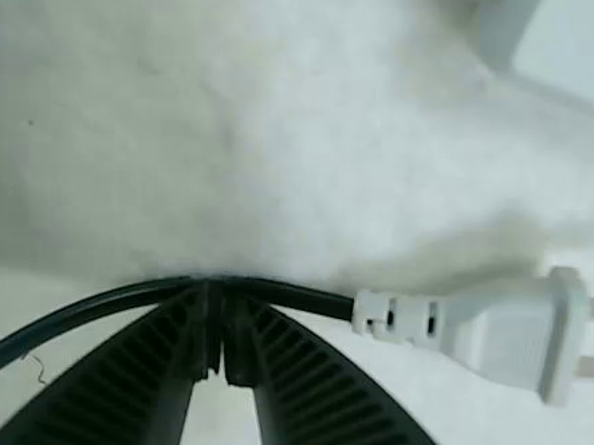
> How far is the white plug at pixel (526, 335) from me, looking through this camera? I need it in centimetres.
13.4
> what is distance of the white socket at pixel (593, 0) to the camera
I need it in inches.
4.0
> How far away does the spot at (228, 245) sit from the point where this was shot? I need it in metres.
0.142
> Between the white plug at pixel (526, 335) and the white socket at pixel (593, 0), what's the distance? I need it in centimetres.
6.8
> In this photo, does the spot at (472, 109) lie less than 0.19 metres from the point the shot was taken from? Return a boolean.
True
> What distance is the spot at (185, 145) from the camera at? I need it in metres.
0.129
